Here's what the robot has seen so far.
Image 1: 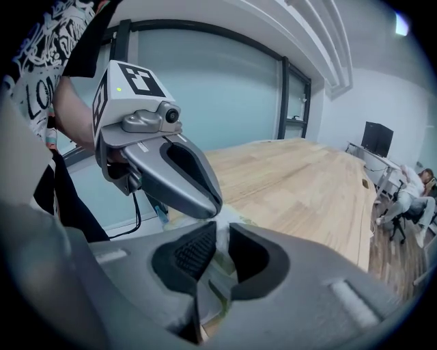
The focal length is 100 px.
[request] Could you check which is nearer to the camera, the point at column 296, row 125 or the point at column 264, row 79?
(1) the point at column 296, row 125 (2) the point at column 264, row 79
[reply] 2
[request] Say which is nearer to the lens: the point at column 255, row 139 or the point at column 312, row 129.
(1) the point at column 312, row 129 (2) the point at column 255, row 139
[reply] 2
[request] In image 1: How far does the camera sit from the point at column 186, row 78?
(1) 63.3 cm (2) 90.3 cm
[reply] 1
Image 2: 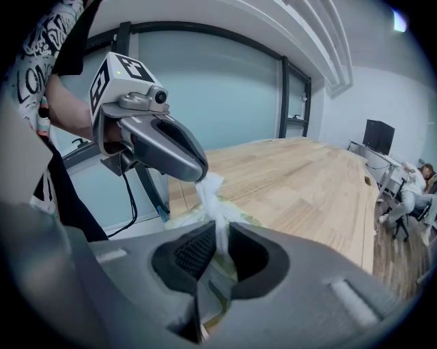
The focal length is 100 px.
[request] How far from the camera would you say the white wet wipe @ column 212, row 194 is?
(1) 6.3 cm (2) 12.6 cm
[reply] 2
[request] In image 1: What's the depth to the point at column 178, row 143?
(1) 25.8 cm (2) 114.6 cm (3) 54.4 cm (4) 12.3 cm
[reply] 4
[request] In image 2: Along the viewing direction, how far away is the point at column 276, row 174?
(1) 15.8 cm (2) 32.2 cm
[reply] 2
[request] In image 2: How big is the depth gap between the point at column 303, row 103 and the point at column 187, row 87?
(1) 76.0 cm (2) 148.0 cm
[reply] 1
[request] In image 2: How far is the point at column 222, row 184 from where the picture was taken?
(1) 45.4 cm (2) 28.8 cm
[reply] 2
